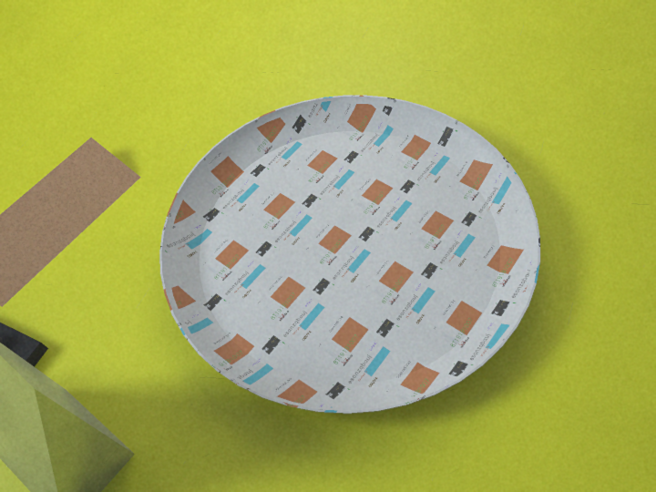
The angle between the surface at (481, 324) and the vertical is 61 degrees.
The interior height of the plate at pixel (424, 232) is 19 mm.
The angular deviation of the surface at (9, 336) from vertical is 90 degrees.
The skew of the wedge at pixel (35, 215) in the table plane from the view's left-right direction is 55 degrees.
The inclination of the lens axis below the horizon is 57 degrees.
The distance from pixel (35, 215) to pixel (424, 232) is 310 mm.
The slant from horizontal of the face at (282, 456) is 0 degrees.
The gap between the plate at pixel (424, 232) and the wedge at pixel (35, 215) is 61 mm.
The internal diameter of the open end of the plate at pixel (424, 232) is 272 mm.
